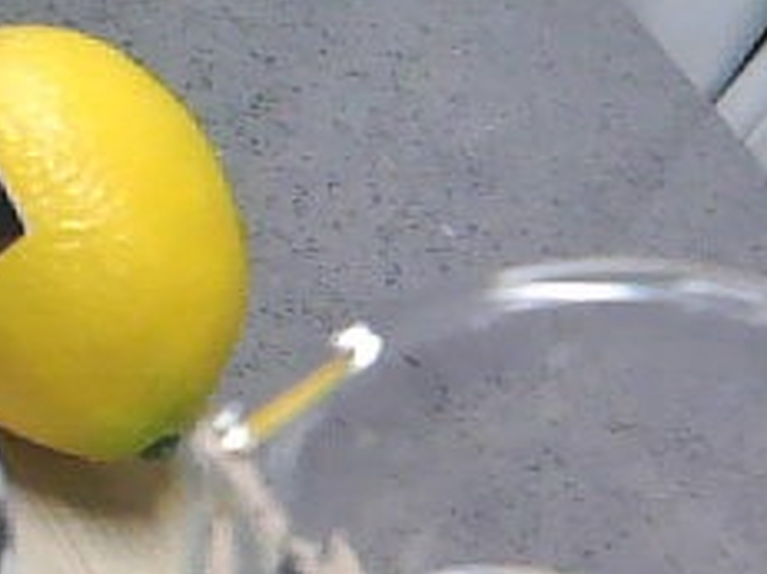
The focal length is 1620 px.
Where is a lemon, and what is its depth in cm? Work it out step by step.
Position in the image: (91, 340)
Edges: (47, 24), (83, 457)
Size in pixels = √((83 - 47)² + (457 - 24)²) = 434 px
Actual size ≈ 8.0 cm
Distance = focal length × actual size / size in pixels = 1620 × 8.0 / 434 = 29.9 cm
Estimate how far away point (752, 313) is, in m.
0.110
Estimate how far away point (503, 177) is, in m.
0.525
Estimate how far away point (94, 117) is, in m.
0.292
